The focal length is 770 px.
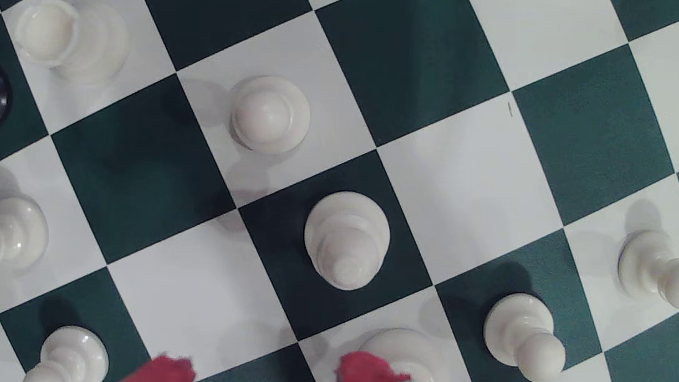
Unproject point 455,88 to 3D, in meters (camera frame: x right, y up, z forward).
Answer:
(0.030, 0.026, 0.190)

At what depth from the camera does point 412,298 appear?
0.640 feet

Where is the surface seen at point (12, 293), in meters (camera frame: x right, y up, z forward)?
(-0.089, -0.028, 0.194)

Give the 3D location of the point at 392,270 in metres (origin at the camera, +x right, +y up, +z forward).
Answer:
(0.014, -0.020, 0.194)

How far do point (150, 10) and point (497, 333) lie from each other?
121 millimetres

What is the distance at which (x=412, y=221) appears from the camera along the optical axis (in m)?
0.193

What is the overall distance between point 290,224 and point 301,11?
2.12 inches

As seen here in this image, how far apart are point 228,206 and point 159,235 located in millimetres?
19

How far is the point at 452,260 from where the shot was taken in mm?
194

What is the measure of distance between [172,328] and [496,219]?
3.48 inches

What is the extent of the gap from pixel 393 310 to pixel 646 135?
0.084 m

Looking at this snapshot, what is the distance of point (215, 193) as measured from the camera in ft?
0.630

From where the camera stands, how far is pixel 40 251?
0.190m

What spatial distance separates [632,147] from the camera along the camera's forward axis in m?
0.192

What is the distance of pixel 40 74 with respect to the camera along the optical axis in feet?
0.620

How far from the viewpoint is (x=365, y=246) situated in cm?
16.3

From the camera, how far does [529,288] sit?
19.5cm

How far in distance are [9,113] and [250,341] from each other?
0.089 m
